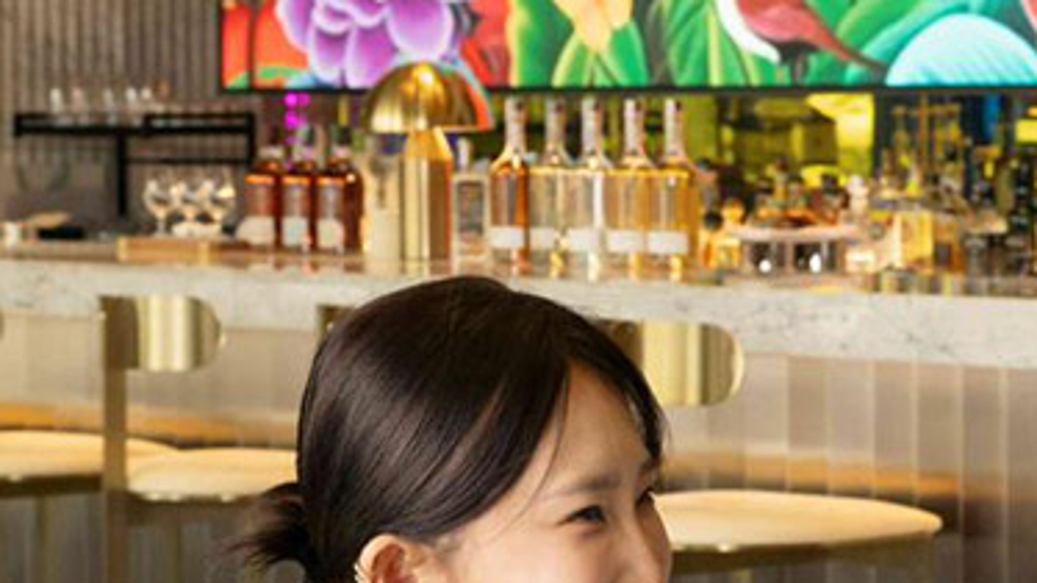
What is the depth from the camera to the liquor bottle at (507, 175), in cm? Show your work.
Opposite edges: (512, 96), (507, 272)
True size across the view ≈ 24.8 cm
Size in the image = √((512 − 507)² + (272 − 96)²) = 176 px
Focal length ≈ 6400 px
Distance = focal length × true size / size in the image = 6400 × 24.8 / 176 = 901.8 cm
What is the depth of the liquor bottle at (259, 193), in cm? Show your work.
Opposite edges: (272, 148), (268, 250)
True size across the view ≈ 15.8 cm
Size in the image = √((272 − 268)² + (250 − 148)²) = 102 px
Distance = focal length × true size / size in the image = 6400 × 15.8 / 102 = 991.4 cm
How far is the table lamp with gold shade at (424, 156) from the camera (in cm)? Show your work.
Opposite edges: (434, 63), (390, 272)
True size across the view ≈ 32.0 cm
Size in the image = √((434 − 390)² + (272 − 63)²) = 214 px
Distance = focal length × true size / size in the image = 6400 × 32.0 / 214 = 957.0 cm
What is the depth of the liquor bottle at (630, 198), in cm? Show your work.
Opposite edges: (630, 97), (630, 276)
True size across the view ≈ 23.9 cm
Size in the image = 276 − 97 = 179 px
Distance = focal length × true size / size in the image = 6400 × 23.9 / 179 = 854.5 cm
